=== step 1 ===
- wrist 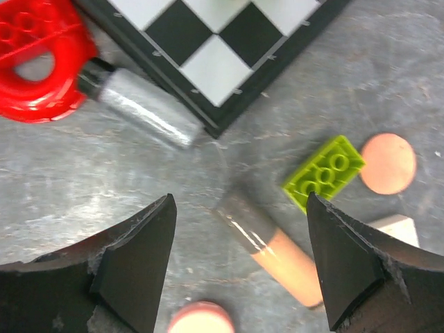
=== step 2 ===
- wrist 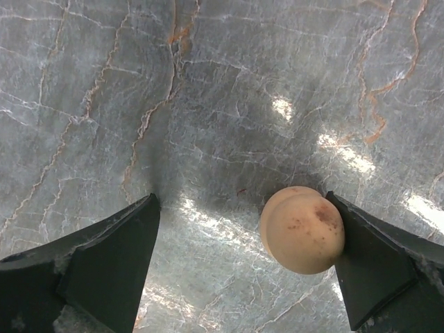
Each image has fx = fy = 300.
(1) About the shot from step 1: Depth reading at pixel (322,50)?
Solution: 9.9 inches.
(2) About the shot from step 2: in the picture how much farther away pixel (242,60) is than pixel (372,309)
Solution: It's 1.7 inches deeper.
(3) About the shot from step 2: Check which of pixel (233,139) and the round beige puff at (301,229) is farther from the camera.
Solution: It's pixel (233,139).
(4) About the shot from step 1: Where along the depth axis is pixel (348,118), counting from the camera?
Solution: Depth: 10.0 inches.
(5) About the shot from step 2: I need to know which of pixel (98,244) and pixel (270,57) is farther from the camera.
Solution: Pixel (270,57), by depth.
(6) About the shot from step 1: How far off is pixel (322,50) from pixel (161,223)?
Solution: Around 8.2 inches.
